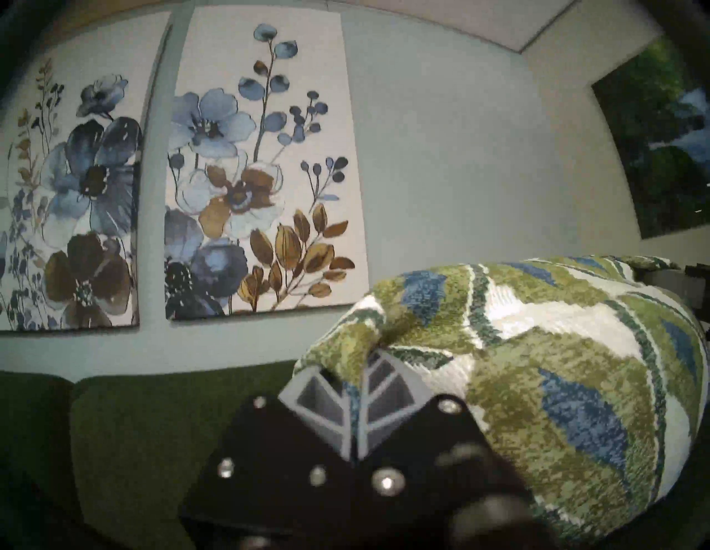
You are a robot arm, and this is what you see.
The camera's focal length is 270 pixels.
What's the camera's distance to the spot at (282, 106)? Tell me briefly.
34.1 inches from the camera.
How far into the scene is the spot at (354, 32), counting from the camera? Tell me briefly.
Estimated at 39.9 inches.
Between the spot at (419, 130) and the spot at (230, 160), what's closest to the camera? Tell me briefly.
Looks like the spot at (230, 160).
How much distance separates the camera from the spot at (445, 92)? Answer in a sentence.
The spot at (445, 92) sits about 43.6 inches away.
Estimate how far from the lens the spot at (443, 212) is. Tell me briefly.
About 40.6 inches from the camera.
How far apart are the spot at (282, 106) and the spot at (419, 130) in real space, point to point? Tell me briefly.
Around 21.2 inches, point to point.
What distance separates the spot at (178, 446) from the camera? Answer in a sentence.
The spot at (178, 446) sits about 14.8 inches away.
